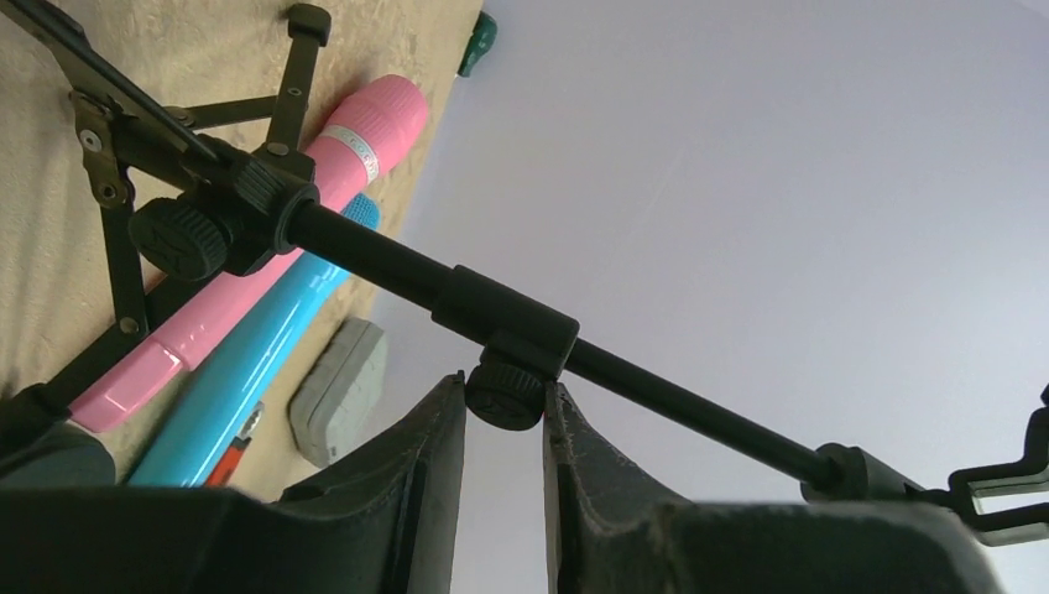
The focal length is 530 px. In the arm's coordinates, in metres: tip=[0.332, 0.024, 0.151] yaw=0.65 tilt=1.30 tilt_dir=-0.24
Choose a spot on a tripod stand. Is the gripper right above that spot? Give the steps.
Tripod stand: at (245, 213)
Spot straight below the gripper: (224, 265)
Gap right in the picture: about 0.016 m
Gap up in the picture: about 0.001 m
Picture right, in the arm's axes = (cos(yaw), sin(yaw)) = (cos(0.65), sin(0.65)) = (0.796, 0.605)
Picture up, in the arm's axes = (-sin(yaw), cos(yaw)) = (-0.605, 0.796)
Move = gap right * picture right + gap up * picture up = 0.016 * (0.796, 0.605) + 0.001 * (-0.605, 0.796) = (0.012, 0.010) m
New position = tip + move = (0.332, 0.024) + (0.012, 0.010) = (0.344, 0.034) m
Distance to move = sqrt(0.012^2 + 0.010^2) = 0.016 m
Lined up (within 0.02 m)? 0.016 < 0.02, so yes
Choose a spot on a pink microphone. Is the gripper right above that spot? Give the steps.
Pink microphone: at (376, 123)
Spot straight below the gripper: (224, 265)
Gap right in the picture: about 0.063 m
Gap up in the picture: about -0.156 m (as if seen from straight overhead; perspective puts the point's pixel above the landing spot)
Picture right, in the arm's axes = (cos(yaw), sin(yaw)) = (cos(0.65), sin(0.65)) = (0.796, 0.605)
Picture up, in the arm's axes = (-sin(yaw), cos(yaw)) = (-0.605, 0.796)
Move = gap right * picture right + gap up * picture up = 0.063 * (0.796, 0.605) + (-0.156) * (-0.605, 0.796) = (0.145, -0.086) m
New position = tip + move = (0.332, 0.024) + (0.145, -0.086) = (0.477, -0.062) m
Distance to move = sqrt(0.145^2 + (-0.086)^2) = 0.169 m
Lined up (within 0.02 m)? 0.169 >= 0.02, so no
